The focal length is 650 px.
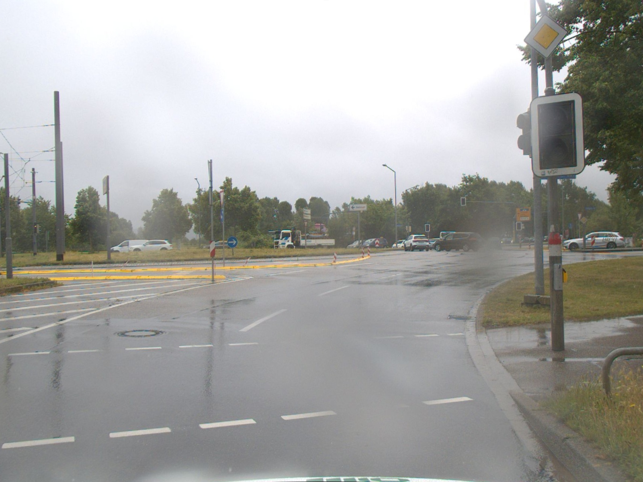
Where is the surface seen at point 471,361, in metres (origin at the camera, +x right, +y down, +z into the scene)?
(1.87, 1.43, 8.08)

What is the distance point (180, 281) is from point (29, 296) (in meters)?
5.45

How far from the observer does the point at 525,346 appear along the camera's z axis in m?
8.82

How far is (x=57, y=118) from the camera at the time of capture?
34.3 m

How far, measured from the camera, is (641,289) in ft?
53.9

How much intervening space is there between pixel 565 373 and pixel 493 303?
246 inches

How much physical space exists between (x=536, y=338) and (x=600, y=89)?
27.6 ft

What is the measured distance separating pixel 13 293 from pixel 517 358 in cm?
1323

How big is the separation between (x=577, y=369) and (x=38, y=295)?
13.6 meters

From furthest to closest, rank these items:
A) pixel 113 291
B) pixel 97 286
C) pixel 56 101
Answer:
pixel 56 101
pixel 97 286
pixel 113 291

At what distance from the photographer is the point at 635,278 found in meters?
19.6

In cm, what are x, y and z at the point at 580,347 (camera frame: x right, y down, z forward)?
(323, 127, 810)

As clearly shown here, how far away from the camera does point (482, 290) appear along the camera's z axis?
17201 mm

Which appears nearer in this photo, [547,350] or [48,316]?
[547,350]

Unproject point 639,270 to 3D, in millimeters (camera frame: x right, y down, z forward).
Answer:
(11444, 1019, 23322)

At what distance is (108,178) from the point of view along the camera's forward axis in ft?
105

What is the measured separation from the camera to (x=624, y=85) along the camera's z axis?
17664 mm

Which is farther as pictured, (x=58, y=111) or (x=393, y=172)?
(x=393, y=172)

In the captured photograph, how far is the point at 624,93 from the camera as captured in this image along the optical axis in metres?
17.6

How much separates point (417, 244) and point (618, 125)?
4717 cm

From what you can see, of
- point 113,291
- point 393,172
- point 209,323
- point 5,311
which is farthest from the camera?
point 393,172

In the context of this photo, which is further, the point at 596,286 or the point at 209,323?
the point at 209,323

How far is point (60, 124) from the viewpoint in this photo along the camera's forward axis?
34.3 m
